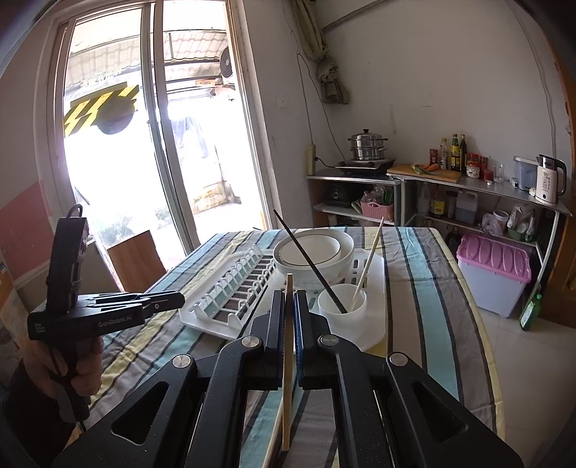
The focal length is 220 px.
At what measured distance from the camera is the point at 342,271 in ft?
1.210

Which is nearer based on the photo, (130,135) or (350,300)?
(350,300)

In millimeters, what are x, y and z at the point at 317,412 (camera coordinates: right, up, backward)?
(37, -205, -205)

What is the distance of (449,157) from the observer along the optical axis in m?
1.142

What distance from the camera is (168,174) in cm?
112.2

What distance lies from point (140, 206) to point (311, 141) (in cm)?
125.8

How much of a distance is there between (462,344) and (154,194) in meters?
1.451

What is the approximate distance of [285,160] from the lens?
1489 millimetres

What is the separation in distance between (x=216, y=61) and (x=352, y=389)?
3.489 meters

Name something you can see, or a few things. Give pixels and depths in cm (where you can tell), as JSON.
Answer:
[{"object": "smooth white cup", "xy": [341, 323], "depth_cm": 26.5}, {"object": "pale wooden chopstick", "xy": [287, 360]}]

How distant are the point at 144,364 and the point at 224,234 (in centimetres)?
54.2

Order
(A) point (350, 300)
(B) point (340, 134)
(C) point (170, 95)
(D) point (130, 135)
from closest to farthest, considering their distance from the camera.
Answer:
(A) point (350, 300) → (D) point (130, 135) → (B) point (340, 134) → (C) point (170, 95)

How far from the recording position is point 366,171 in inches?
51.06

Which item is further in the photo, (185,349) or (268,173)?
(268,173)

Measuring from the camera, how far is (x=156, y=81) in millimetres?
866

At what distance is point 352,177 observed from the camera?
52.66 inches

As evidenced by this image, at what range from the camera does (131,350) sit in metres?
0.314

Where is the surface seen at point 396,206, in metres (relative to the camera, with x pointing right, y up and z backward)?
(0.667, 0.210, -1.213)
